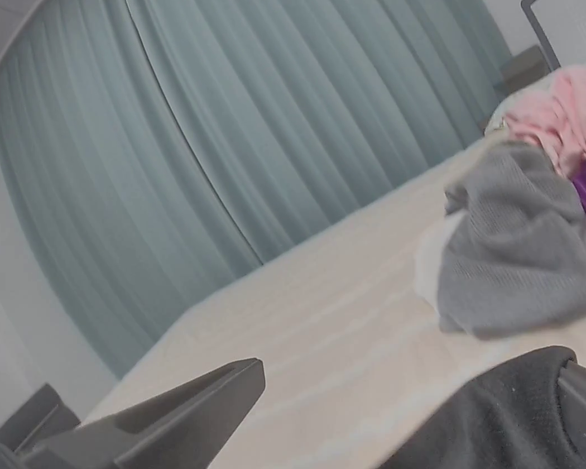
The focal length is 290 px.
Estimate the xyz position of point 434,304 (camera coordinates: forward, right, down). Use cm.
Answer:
(23.2, 12.2, 6.5)

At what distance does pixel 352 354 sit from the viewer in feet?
0.882

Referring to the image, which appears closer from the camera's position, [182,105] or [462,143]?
[462,143]

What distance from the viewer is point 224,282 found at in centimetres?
161.8

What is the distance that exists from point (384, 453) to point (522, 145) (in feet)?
0.846

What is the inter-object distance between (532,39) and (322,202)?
128.6cm

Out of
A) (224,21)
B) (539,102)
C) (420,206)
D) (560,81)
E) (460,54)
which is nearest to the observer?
(560,81)

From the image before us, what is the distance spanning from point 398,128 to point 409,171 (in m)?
0.218

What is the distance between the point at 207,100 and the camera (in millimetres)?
1414

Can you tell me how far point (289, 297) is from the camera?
58.0cm

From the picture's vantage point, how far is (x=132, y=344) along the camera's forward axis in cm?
191.3

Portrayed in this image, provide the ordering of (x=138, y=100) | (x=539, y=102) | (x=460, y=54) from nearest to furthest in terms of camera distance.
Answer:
1. (x=539, y=102)
2. (x=460, y=54)
3. (x=138, y=100)

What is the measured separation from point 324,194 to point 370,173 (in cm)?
24.6

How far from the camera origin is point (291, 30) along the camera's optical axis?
1251 millimetres

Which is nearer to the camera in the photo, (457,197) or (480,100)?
(457,197)

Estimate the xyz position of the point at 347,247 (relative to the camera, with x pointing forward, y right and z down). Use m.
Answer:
(0.656, 0.124, 0.031)

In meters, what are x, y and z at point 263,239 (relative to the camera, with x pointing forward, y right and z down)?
(1.515, -0.150, 0.024)

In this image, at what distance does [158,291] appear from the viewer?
173.8 cm

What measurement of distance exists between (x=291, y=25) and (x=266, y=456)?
61.91 inches

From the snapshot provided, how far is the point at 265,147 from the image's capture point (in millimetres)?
1406

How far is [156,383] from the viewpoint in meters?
0.593

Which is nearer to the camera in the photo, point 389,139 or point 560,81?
point 560,81

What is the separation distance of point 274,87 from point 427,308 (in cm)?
134.7
